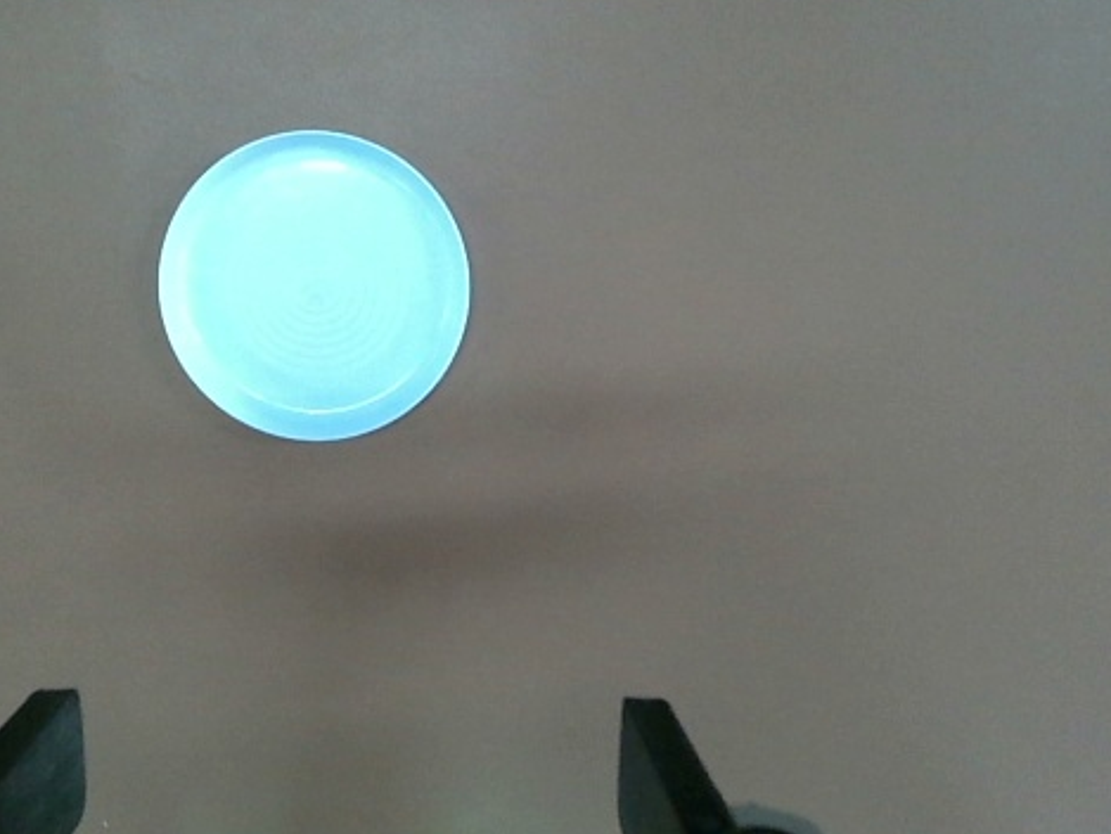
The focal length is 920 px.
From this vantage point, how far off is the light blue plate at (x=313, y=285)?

22.0 inches

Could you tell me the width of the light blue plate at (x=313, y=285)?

7.2 inches

